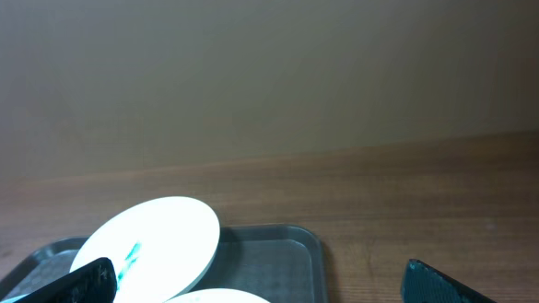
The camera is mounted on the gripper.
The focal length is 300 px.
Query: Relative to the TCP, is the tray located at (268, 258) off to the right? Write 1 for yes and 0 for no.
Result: 1
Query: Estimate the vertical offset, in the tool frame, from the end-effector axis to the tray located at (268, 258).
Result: Down by 18.3 centimetres.
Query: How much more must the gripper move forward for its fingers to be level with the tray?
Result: 20.9 centimetres.
